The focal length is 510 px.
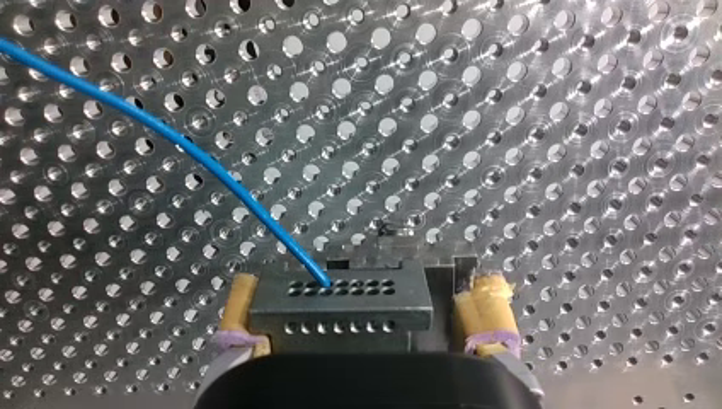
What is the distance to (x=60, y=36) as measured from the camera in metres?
0.268

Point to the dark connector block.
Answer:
(339, 302)

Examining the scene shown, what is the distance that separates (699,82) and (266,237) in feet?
0.830

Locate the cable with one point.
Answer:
(218, 169)

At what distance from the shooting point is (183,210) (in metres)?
0.312

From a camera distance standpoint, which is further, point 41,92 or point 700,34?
point 41,92

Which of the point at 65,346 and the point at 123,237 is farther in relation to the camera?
the point at 65,346

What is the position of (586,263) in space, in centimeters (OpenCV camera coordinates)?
(13.5, 2.7, 31.1)

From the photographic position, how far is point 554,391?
0.352 m

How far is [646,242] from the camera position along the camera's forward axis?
0.303 m

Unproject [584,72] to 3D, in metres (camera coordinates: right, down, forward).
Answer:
(0.114, -0.075, 0.265)

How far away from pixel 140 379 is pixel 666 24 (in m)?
0.388

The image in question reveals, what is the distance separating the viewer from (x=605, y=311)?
0.324 metres

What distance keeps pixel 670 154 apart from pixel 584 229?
0.060 meters

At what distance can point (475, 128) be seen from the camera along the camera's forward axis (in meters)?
0.281

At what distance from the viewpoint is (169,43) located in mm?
269

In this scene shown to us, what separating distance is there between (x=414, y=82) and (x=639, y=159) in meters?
0.131

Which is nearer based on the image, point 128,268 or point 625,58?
point 625,58

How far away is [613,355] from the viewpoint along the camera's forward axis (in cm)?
33.8
